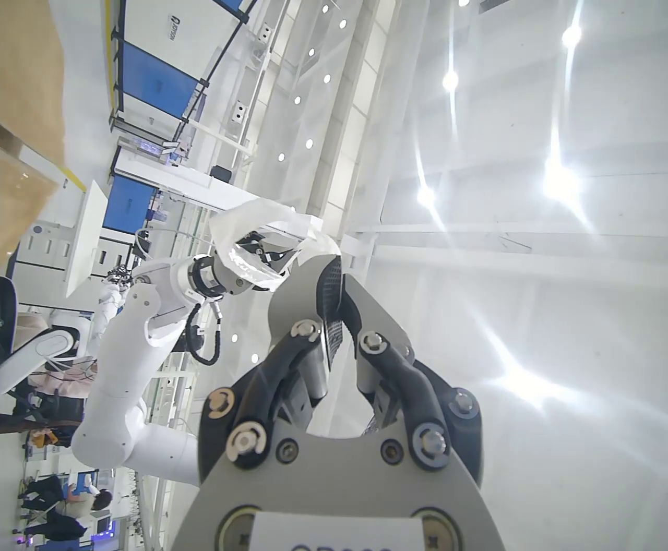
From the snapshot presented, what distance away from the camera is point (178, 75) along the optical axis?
300.3 centimetres

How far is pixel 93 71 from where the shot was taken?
2.396 meters

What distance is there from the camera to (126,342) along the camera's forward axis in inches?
14.28

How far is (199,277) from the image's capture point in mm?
351

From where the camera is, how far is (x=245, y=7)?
198.1 cm

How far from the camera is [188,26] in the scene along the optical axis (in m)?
2.244

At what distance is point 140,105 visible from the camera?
3808 mm

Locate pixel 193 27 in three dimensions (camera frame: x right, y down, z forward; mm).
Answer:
(-1462, -2452, 2249)

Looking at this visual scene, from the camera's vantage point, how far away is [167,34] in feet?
7.801

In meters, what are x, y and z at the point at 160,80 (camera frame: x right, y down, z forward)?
(-2.425, -2.631, 3.130)

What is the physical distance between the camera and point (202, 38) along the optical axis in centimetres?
237.4

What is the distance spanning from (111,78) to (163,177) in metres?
2.644

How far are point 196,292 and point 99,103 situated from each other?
15.525 ft

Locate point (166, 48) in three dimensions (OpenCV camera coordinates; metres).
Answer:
(-1.964, -2.553, 2.572)
